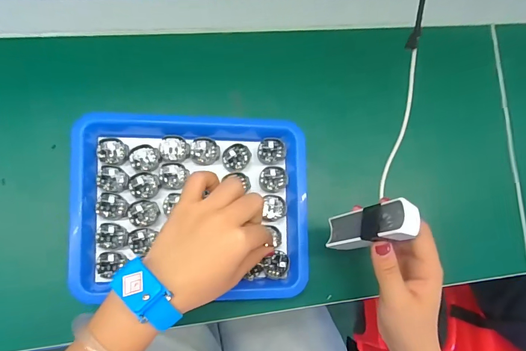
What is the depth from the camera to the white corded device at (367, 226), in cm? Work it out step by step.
Edge pixels: (330, 231), (420, 216)
Physical span across the view ≈ 7.5 cm
Span in the image = √((420 - 330)² + (231 - 216)²) = 91 px
Focal length ≈ 370 px
Distance from the camera = focal length × physical span / span in the image = 370 × 7.5 / 91 = 30.5 cm
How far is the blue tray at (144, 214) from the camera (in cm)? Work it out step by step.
Edge pixels: (69, 208), (307, 208)
Physical span across the view ≈ 23.0 cm
Span in the image = 307 - 69 = 238 px
Distance from the camera = focal length × physical span / span in the image = 370 × 23.0 / 238 = 35.8 cm
